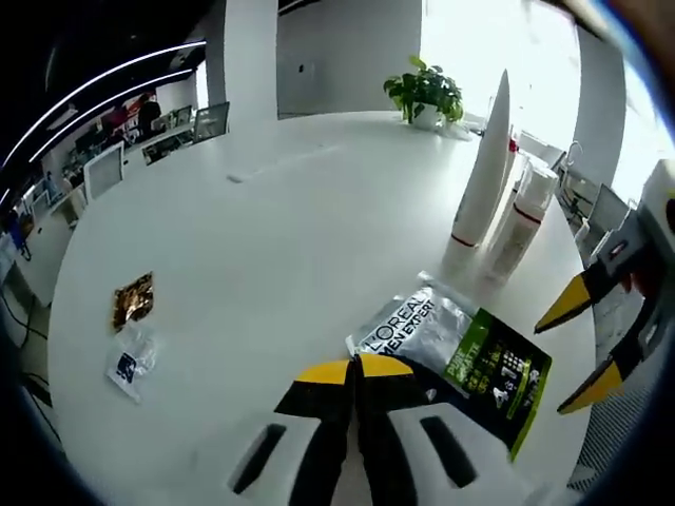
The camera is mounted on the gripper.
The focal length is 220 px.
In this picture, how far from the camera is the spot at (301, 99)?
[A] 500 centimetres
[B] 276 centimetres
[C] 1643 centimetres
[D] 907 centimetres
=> [B] 276 centimetres
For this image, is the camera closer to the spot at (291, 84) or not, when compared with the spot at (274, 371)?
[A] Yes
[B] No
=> [B] No
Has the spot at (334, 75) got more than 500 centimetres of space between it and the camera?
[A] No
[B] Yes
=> [A] No
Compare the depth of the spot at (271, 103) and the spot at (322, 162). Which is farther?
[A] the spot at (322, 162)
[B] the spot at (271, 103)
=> [B] the spot at (271, 103)
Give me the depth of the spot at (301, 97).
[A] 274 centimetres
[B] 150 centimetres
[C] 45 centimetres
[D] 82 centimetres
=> [A] 274 centimetres
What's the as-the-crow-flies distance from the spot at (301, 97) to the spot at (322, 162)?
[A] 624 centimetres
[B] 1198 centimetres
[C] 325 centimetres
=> [C] 325 centimetres
